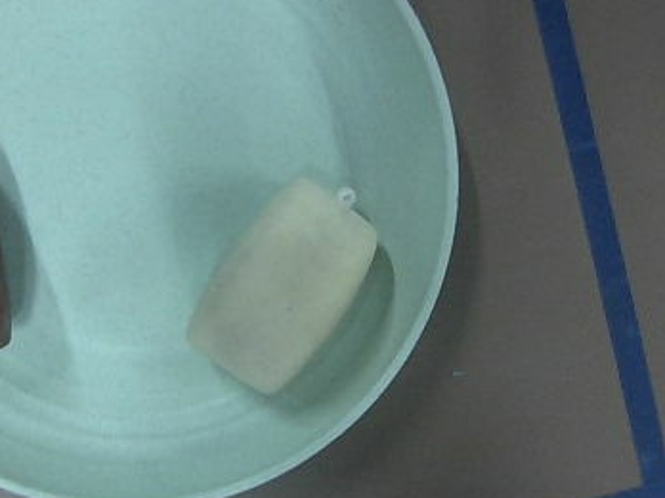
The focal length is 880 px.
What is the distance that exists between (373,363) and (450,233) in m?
0.047

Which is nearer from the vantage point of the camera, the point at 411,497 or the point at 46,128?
the point at 46,128

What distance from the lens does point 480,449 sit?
0.983 feet

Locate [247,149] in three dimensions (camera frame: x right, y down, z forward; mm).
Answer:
(-27, -32, 283)

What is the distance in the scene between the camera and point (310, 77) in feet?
0.924

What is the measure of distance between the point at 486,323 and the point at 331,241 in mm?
68

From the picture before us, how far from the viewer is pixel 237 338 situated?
0.254 meters

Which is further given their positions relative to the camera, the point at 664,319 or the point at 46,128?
the point at 664,319

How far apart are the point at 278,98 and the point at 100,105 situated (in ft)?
0.185

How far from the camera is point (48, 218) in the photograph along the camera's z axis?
280mm

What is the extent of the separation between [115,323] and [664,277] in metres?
0.181

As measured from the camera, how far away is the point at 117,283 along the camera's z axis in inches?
11.17

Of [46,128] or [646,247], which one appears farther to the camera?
[646,247]

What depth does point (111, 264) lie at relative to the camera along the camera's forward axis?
283mm

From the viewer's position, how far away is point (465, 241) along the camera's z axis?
0.962ft

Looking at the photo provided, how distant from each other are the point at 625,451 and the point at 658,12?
0.474ft

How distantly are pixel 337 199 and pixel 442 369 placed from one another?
71mm

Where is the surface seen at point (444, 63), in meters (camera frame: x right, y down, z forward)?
(0.036, -0.059, 0.288)

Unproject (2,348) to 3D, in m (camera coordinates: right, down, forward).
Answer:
(-0.108, 0.032, 0.282)

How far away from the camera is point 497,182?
0.959 ft

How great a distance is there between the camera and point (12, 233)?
28.0cm
